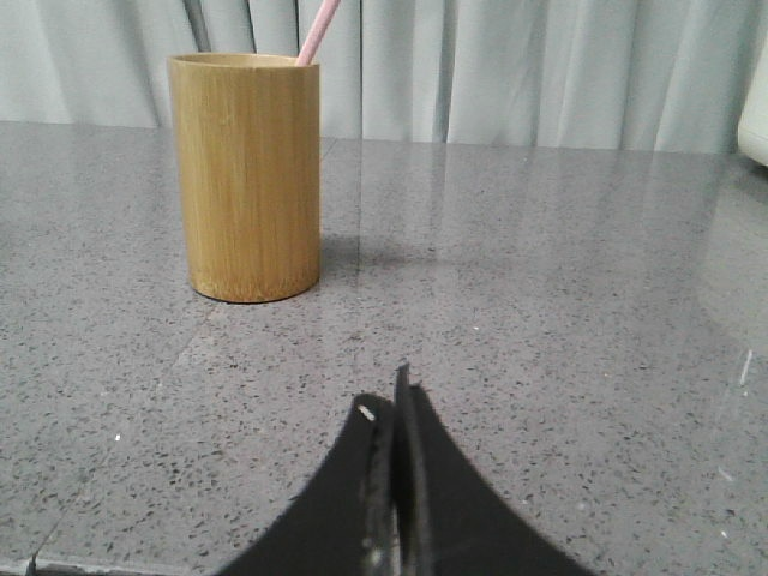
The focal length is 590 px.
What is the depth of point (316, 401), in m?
0.262
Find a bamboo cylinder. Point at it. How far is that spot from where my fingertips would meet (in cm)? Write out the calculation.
Where the fingertips would meet: at (395, 436), depth ≈ 11.7 cm
Bamboo cylinder: at (246, 175), depth ≈ 31.3 cm
Ahead = object depth − fingertip depth = 31.3 − 11.7 = 19.6 cm
Right of the fingertips ≈ -7.4 cm
Down from the fingertips ≈ -8.4 cm
Total distance = √(ahead² + right² + down²) = √(19.6² + (-7.4)² + (-8.4)²) = 22.6 cm
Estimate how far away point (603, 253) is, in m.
0.427
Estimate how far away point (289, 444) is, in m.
0.235
